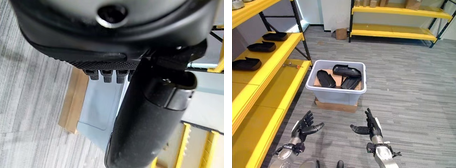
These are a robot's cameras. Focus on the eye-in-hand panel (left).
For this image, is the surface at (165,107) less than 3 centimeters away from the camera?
No
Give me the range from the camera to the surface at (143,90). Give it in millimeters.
It's 60 millimeters away.
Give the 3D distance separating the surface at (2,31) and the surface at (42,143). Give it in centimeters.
Somewhere around 65.5 centimeters.
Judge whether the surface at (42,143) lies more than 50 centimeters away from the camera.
Yes
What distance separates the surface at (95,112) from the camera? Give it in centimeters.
Maybe 59.9 centimeters.
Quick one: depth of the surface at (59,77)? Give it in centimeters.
Its depth is about 70.2 centimeters.
